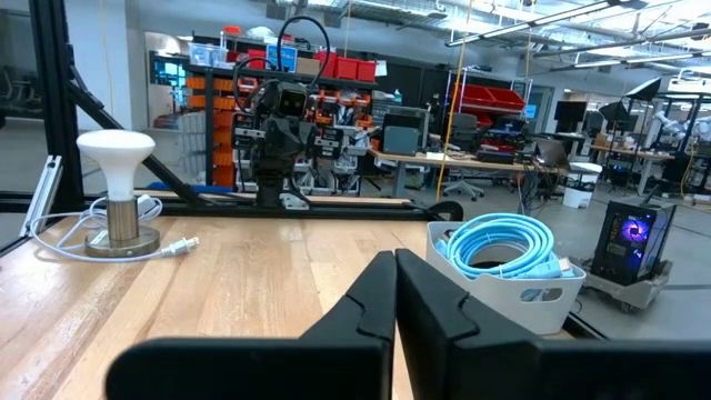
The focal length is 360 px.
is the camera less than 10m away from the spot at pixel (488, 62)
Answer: Yes
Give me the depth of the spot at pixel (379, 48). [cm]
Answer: 504.9cm
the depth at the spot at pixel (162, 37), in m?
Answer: 4.620m
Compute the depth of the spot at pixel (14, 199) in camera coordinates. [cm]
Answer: 66.1cm
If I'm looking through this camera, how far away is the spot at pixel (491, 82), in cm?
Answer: 484.5cm
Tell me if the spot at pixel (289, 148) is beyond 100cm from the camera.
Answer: No
